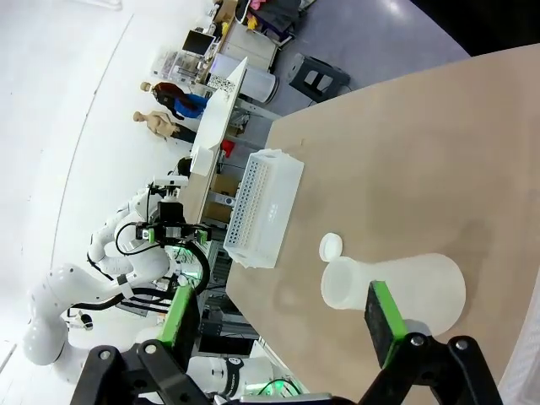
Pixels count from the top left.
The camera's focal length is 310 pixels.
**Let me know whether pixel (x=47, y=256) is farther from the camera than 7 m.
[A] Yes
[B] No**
[B] No

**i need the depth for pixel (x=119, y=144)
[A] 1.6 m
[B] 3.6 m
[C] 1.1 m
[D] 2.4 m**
[B] 3.6 m

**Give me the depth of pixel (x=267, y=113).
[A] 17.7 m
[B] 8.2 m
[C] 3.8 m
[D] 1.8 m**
[D] 1.8 m

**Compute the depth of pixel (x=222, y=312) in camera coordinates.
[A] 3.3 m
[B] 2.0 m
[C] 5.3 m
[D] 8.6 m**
[B] 2.0 m

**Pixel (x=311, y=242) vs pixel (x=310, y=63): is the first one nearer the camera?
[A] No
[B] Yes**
[B] Yes

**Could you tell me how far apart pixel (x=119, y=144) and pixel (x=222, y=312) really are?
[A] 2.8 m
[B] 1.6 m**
[A] 2.8 m

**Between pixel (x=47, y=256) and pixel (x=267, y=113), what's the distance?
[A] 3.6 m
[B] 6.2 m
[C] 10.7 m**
[A] 3.6 m

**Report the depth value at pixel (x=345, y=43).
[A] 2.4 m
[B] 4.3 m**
[A] 2.4 m

